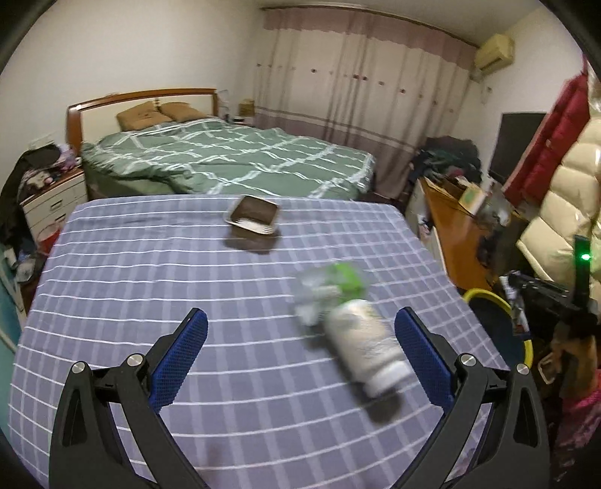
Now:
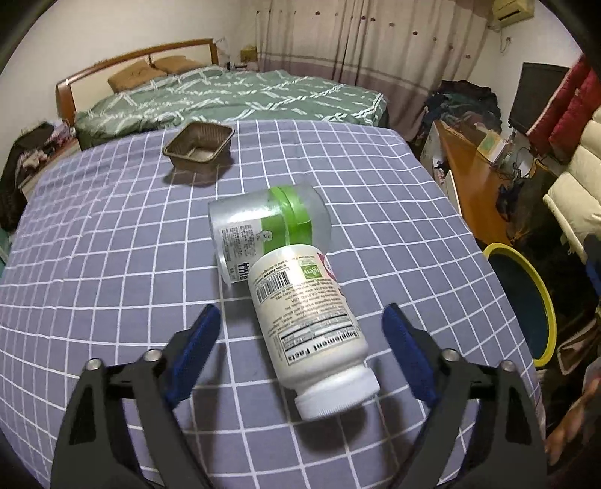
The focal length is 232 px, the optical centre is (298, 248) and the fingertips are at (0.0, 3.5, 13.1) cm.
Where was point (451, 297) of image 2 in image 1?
[441, 328]
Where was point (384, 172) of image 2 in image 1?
[390, 245]
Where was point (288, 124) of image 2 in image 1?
[314, 204]
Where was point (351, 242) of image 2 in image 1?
[374, 297]
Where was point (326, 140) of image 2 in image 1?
[345, 218]
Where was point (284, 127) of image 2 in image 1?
[312, 206]
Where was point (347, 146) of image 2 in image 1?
[361, 223]
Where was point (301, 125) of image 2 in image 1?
[324, 205]
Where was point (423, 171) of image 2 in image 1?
[417, 241]
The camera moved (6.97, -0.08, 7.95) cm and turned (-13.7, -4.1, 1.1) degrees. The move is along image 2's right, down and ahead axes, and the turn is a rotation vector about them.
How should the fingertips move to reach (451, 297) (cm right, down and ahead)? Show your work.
Same point in image 1: (441, 328)
Lens distortion: too large to triangulate
Depth by eye ≈ 16.0 cm
Right of the camera ≈ 12.8 cm
Down from the camera ≈ 4.1 cm
From the fingertips = (right, down, depth) − fingertips = (12.8, 4.1, 16.0) − (0.0, 3.5, 13.1) = (12.8, 0.6, 2.9) cm
Between the fingers? no
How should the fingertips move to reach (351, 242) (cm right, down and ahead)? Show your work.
Same point in image 1: (374, 297)
Lens distortion: too large to triangulate
Depth by eye ≈ 18.6 cm
Right of the camera ≈ 4.4 cm
Down from the camera ≈ -0.4 cm
From the fingertips = (right, down, depth) − fingertips = (4.4, -0.4, 18.6) − (0.0, 3.5, 13.1) = (4.4, -3.9, 5.5) cm
Between the fingers? no
